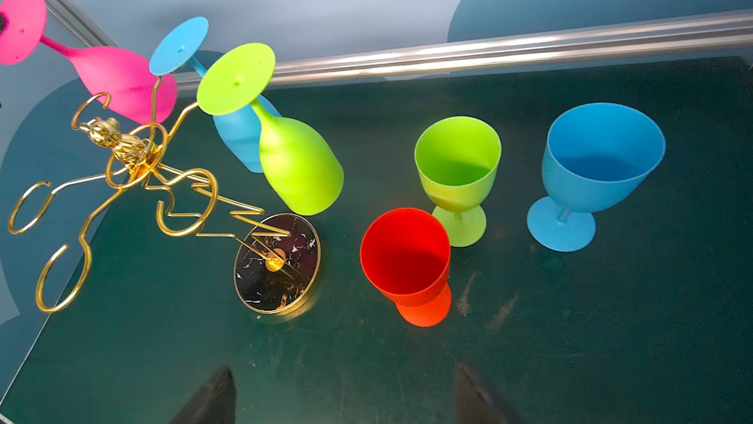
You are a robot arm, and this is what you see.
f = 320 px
The blue cup near column 605, row 142 lies to the gripper's right.
Depth-wise, along the approach, the green cup near column 459, row 146 lies in front of the fingers by 11.6 inches.
The forward distance from the fingertips along the approach axis to the blue cup near column 605, row 142 is 9.8 inches.
